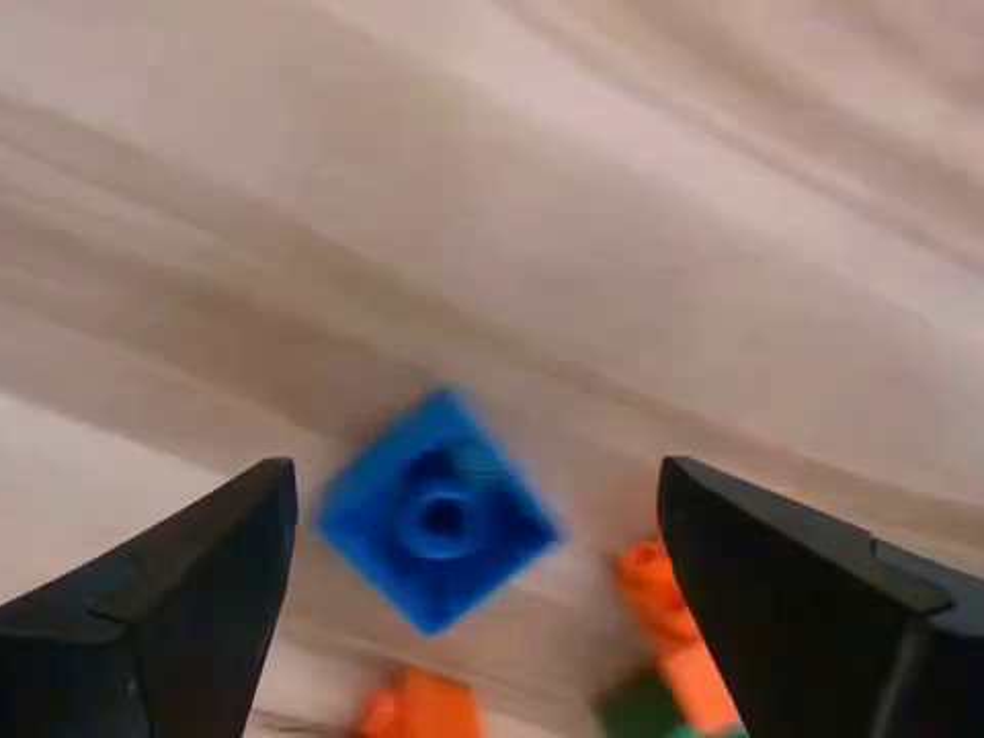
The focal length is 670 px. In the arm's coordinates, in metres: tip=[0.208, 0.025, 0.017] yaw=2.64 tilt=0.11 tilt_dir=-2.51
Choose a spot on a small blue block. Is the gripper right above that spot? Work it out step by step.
Small blue block: pixel (437, 511)
Going straight down, the gripper lands at: (466, 426)
Error right in the image ≈ -0.006 m
Error up in the image ≈ -0.018 m
Image right, in the arm's axes = (cos(yaw), sin(yaw)) = (cos(2.64), sin(2.64)) = (-0.877, 0.481)
Image up, in the arm's axes = (-sin(yaw), cos(yaw)) = (-0.481, -0.877)
Move = error right × image right + error up × image up = -0.006 × (-0.877, 0.481) + (-0.018) × (-0.481, -0.877) = (0.014, 0.013) m
Target = tip + move = (0.208, 0.025) + (0.014, 0.013) = (0.222, 0.038) m
Length of the move = √(0.014² + 0.013²) = 0.019 m
Lined up (within 0.02 m)? 0.019 < 0.02, so yes
